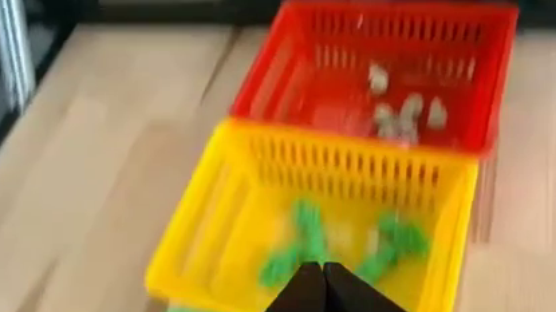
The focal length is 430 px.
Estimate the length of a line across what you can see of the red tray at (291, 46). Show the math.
Actual size: about 15.0 cm
Opposite edges: (264, 44), (502, 81)
Apparent size = sqrt((502 - 264)^2 + (81 - 44)^2) = 241 px
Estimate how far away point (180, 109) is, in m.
0.36
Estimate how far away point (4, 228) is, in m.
0.35
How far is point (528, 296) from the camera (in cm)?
23.6
